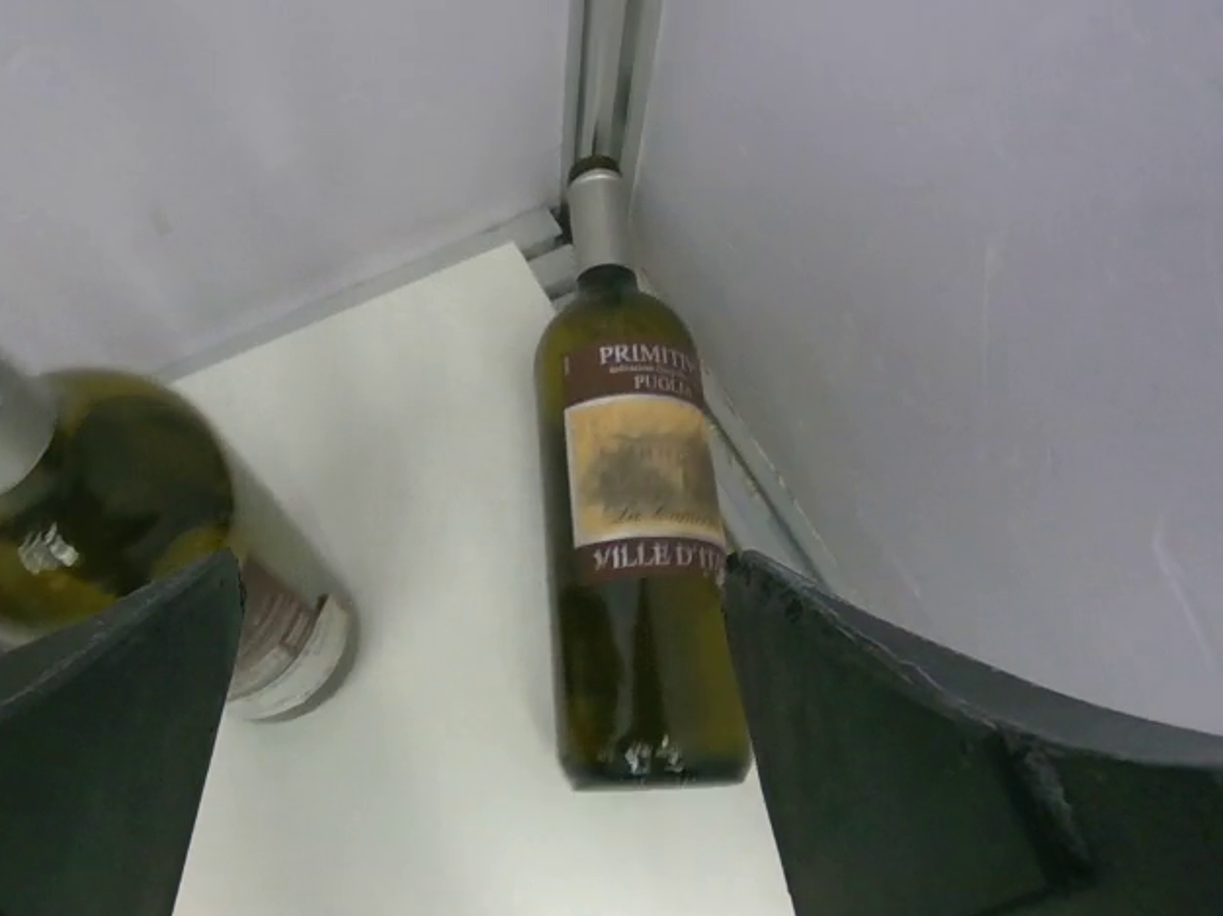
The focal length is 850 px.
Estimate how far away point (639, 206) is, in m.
0.443
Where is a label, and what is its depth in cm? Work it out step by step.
Pixel: (639, 448)
Edge pixels: (567, 467), (709, 456)
Size in the image = √((709 - 567)² + (467 - 456)²) = 142 px
Real size ≈ 5.7 cm
Depth = focal length · real size / size in the image = 850 · 5.7 / 142 = 34.1 cm
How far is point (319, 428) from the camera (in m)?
0.425
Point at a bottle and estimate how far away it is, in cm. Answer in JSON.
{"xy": [649, 717], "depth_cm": 29.5}
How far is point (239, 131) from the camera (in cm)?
35.3
